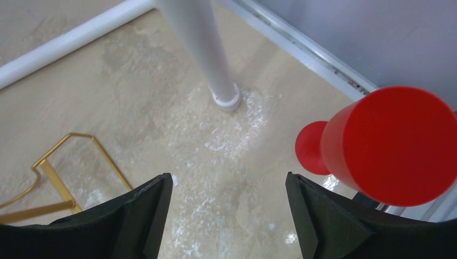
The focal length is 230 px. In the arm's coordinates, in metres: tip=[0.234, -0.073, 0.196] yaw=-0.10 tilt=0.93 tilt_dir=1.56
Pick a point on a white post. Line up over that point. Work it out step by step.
White post: at (200, 43)
Where the gripper would land: (246, 182)
Error right in the image ~ -0.015 m
Error up in the image ~ 0.090 m
Image right, in the arm's axes = (cos(yaw), sin(yaw)) = (cos(-0.10), sin(-0.10)) = (0.995, -0.100)
Image up, in the arm's axes = (-sin(yaw), cos(yaw)) = (0.100, 0.995)
Move = error right * image right + error up * image up = -0.015 * (0.995, -0.100) + 0.090 * (0.100, 0.995) = (-0.006, 0.091) m
Goal = tip + move = (0.234, -0.073) + (-0.006, 0.091) = (0.228, 0.018) m
Length of the move = sqrt((-0.006)**2 + 0.091**2) = 0.091 m
Lined up already (within 0.02 m)? 0.091 >= 0.02, so no
